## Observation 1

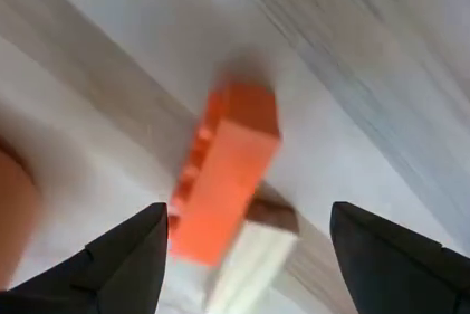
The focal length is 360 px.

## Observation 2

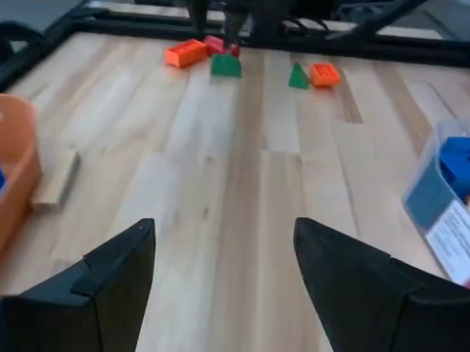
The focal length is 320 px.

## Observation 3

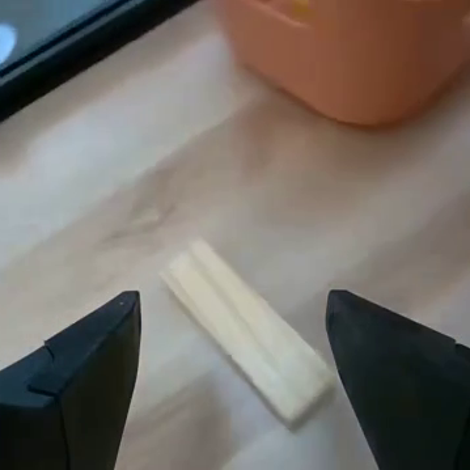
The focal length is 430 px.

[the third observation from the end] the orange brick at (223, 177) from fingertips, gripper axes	left 0.007 m, up 0.010 m, forward 0.010 m
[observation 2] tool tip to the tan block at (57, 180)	0.238 m
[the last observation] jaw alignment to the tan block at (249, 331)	right 0.011 m, down 0.033 m
